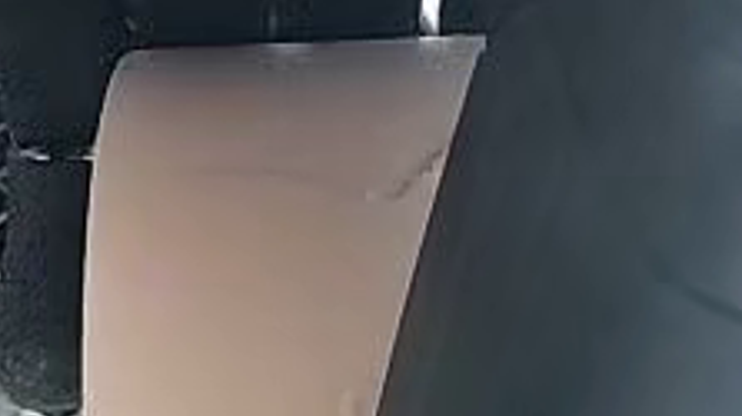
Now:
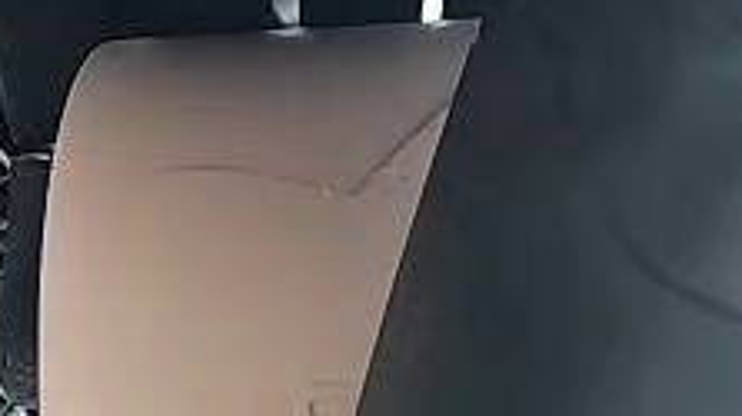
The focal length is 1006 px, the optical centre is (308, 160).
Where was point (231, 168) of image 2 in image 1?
moved
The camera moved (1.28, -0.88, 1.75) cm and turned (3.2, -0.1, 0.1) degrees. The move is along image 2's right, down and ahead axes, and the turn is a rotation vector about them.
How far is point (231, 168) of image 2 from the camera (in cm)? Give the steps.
Match in image 1: it moved, so can't triangulate
Depth ≈ 9.7 cm
